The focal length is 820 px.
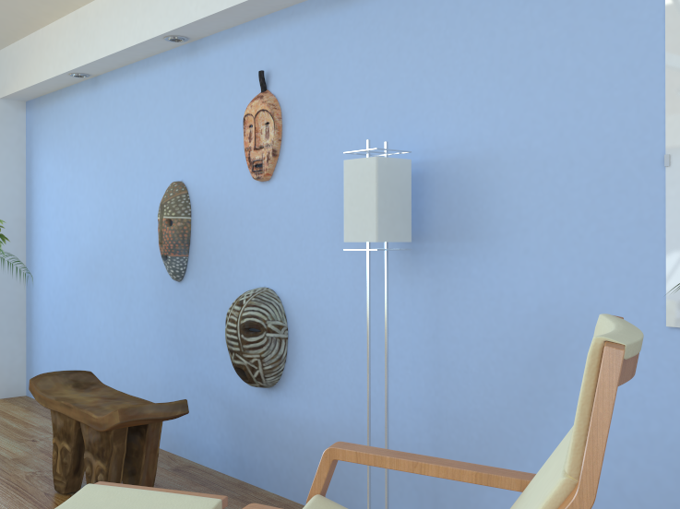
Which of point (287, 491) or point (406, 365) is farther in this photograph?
point (287, 491)

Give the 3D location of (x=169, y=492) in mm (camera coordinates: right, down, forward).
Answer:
(-495, 690, 2373)

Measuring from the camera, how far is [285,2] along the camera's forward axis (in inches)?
140

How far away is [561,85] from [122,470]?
2.33 m

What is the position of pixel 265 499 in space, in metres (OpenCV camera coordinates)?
(-0.33, 1.09, 3.67)

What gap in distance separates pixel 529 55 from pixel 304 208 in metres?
1.26

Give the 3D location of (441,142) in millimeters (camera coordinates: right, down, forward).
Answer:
(367, -406, 2964)

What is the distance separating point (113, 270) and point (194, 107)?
129cm

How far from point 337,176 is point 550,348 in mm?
1200

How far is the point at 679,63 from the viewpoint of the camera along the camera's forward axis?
2.29 m

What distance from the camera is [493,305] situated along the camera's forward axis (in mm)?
2799

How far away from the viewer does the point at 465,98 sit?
2876 millimetres

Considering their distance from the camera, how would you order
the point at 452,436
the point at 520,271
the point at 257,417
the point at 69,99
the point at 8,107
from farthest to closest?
1. the point at 8,107
2. the point at 69,99
3. the point at 257,417
4. the point at 452,436
5. the point at 520,271

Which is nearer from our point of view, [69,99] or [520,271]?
[520,271]

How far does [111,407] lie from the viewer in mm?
3502

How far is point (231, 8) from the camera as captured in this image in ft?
12.0

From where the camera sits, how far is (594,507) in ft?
8.27

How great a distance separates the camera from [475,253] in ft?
9.36

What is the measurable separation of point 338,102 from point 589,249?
131 cm

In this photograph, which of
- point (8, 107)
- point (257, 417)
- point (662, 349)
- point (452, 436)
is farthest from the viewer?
point (8, 107)

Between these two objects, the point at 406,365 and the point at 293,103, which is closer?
the point at 406,365

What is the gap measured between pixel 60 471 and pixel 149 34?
2.20m

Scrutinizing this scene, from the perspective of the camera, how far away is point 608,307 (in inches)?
97.4
